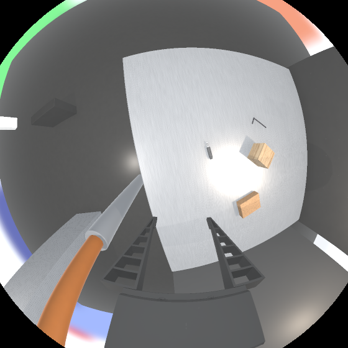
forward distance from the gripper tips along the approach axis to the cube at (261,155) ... 5.6 in
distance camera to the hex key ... 12.0 in
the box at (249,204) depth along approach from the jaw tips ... 5.9 in
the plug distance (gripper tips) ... 7.8 in
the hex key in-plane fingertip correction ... right by 9.4 in; up by 6.4 in
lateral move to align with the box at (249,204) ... right by 8.2 in
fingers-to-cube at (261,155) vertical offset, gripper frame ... up by 2.8 in
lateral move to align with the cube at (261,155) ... right by 8.3 in
